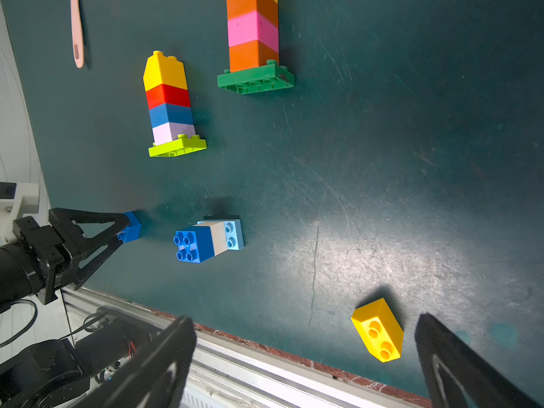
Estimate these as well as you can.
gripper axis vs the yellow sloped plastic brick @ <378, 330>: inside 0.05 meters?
nope
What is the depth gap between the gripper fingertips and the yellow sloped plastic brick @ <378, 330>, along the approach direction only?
roughly 0.053 meters
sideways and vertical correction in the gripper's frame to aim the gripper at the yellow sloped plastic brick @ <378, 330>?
right: 0.059 meters and down: 0.074 meters
